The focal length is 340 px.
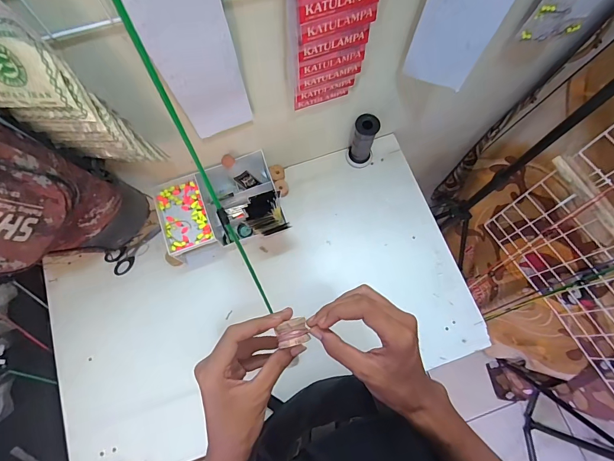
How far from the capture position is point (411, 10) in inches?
19.57

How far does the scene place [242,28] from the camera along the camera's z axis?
425 mm

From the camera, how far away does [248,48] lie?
1.486 feet

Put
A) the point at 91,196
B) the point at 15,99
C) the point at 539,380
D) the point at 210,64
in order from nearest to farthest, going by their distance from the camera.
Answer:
the point at 15,99 < the point at 210,64 < the point at 91,196 < the point at 539,380

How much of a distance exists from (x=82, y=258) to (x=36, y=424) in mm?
311

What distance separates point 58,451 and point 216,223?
19.51 inches

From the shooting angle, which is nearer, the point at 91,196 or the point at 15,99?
the point at 15,99

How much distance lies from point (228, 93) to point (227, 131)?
0.326 ft

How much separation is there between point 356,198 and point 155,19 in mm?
514

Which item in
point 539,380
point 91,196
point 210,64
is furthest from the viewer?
point 539,380

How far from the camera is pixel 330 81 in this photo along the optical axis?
53.5 cm

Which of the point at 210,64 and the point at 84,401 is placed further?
the point at 84,401

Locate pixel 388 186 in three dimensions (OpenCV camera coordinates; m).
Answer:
(0.181, -0.099, 0.768)

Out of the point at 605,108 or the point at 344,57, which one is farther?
the point at 605,108

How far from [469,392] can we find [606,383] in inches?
18.41

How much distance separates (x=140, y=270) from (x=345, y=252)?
1.419 feet

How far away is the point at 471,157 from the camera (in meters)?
1.079

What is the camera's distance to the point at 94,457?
2.000 ft

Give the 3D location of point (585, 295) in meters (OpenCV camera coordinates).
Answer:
(0.638, 0.148, 0.797)

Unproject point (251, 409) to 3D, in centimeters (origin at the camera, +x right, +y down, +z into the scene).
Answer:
(-5.0, 16.3, 30.9)

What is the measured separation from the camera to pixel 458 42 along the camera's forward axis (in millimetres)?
490

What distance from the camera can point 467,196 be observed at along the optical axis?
3.597ft

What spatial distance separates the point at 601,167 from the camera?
1.985 ft
